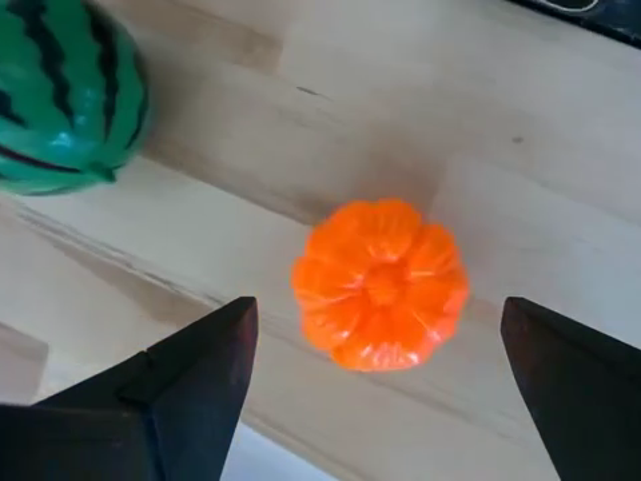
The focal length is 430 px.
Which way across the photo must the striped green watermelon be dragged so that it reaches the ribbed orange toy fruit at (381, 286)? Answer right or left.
Right.
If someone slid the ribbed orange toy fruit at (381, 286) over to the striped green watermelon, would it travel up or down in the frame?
Up.
